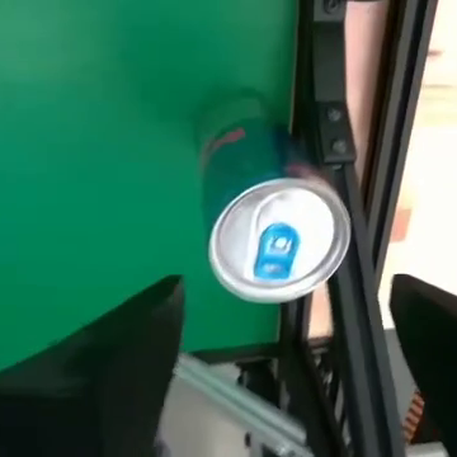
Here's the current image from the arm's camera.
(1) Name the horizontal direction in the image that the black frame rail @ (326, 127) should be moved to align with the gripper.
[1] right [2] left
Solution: [2]
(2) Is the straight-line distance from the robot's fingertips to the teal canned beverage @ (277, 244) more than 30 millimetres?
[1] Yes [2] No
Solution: [1]
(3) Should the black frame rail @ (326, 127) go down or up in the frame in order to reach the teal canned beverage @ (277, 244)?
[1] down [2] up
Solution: [1]
